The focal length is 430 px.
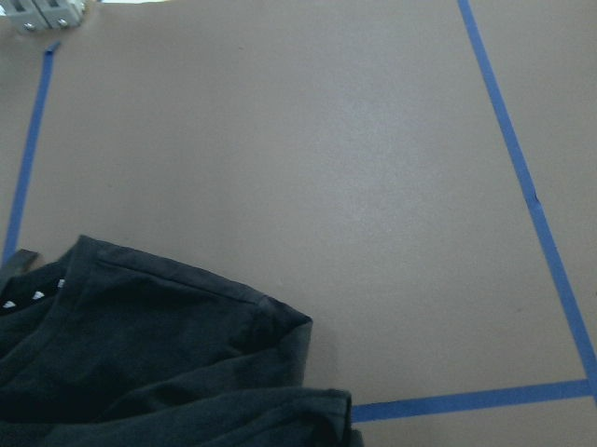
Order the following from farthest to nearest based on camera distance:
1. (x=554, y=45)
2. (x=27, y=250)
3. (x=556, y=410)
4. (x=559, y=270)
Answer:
(x=554, y=45)
(x=27, y=250)
(x=559, y=270)
(x=556, y=410)

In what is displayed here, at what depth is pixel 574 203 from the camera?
0.32 m

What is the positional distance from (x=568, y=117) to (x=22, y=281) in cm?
44.1

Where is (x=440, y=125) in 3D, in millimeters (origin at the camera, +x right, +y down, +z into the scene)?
(117, -80, 357)

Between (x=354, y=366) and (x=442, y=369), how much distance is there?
56 millimetres

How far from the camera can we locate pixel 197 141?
363 mm

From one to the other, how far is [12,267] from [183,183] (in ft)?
0.45

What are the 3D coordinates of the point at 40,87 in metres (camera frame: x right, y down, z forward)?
(-0.240, -0.125, 0.398)

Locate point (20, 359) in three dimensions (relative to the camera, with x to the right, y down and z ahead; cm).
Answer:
(-18.1, 9.0, 27.8)

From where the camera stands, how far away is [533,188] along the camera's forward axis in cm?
32.8

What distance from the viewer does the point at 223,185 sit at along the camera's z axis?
13.52 inches

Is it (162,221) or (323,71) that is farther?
(323,71)

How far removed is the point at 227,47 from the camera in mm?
406

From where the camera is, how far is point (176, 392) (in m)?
0.27

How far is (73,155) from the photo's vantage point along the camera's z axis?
1.193 ft

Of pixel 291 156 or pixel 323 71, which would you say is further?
pixel 323 71

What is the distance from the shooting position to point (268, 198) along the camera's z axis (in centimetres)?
33.6

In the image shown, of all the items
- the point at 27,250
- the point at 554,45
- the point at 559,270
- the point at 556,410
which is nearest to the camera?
the point at 556,410

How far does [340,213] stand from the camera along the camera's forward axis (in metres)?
0.33

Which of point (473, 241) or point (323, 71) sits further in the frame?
point (323, 71)

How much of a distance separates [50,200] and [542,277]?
0.38 m

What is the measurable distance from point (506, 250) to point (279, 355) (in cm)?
17.6

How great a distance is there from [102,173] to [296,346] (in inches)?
8.43
